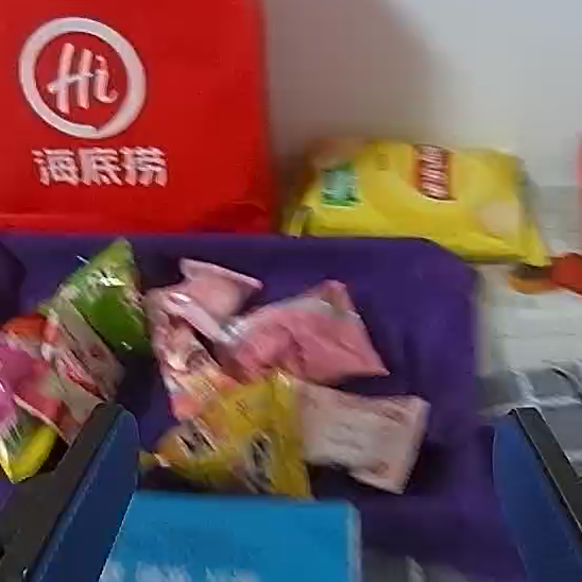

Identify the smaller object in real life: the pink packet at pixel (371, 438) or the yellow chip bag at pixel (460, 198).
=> The pink packet.
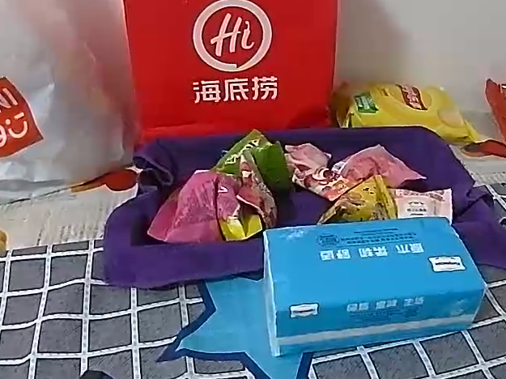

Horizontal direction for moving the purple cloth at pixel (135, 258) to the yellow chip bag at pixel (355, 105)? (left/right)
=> Right.
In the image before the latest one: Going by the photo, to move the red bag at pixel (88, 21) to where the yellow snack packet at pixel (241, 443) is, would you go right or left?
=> Right.
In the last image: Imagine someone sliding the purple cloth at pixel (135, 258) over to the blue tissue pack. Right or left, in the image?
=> Right.
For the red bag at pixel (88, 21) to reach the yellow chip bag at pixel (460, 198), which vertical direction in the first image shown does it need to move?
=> Down.
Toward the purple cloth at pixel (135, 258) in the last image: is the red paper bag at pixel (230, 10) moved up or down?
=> Down.
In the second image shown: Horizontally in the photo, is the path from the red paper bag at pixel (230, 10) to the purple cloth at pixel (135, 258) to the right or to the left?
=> Left.
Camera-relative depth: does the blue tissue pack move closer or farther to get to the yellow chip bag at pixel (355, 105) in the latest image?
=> Farther.
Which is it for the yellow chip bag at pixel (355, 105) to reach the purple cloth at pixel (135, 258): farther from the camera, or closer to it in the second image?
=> Closer.
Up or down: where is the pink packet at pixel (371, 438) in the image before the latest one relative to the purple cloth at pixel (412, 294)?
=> Down.
